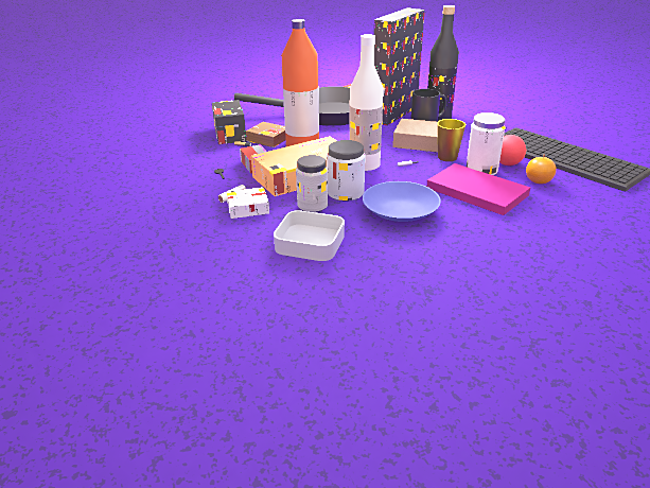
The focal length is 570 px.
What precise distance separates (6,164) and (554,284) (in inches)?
50.94

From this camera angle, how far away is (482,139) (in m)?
1.258

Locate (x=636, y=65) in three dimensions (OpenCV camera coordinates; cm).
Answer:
(112.1, -64.3, 204.7)

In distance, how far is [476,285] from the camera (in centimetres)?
96.7

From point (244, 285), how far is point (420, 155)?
25.71 inches

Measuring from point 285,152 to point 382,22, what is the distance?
45.2 cm

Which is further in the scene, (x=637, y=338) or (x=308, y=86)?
(x=308, y=86)

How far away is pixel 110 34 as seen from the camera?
2603mm

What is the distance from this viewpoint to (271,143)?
1469 millimetres

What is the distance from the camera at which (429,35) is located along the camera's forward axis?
247.9 centimetres

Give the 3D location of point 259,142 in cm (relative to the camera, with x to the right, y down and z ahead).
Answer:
(-17.4, -26.8, 149.0)

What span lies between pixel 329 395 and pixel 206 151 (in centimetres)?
88.1

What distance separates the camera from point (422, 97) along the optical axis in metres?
1.496

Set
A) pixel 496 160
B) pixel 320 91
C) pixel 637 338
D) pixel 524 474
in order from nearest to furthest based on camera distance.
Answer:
pixel 524 474 < pixel 637 338 < pixel 496 160 < pixel 320 91

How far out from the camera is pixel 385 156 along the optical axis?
1417mm

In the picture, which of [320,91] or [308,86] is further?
[320,91]

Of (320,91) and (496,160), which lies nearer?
(496,160)

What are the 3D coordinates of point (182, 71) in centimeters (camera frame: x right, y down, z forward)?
(-52.4, -63.6, 207.4)

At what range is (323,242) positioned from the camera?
3.549ft

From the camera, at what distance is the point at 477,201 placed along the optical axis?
3.906 ft

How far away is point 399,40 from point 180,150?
25.33 inches

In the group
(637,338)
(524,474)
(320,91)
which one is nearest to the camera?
(524,474)

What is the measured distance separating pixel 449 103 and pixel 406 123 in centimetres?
18.0
